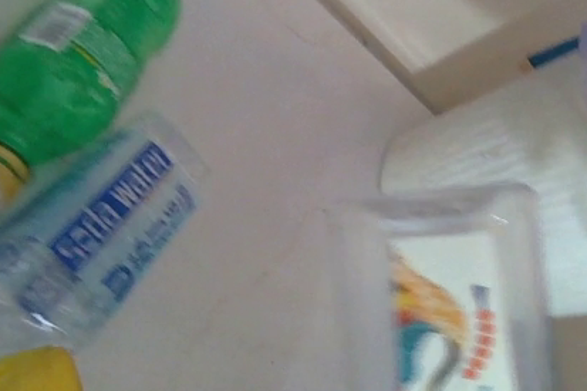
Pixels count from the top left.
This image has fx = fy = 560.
dist the blue label at pixel (81,239) to the green bottle at pixel (66,71):
0.076 m
estimated width of the blue label at pixel (81,239):
0.015 m
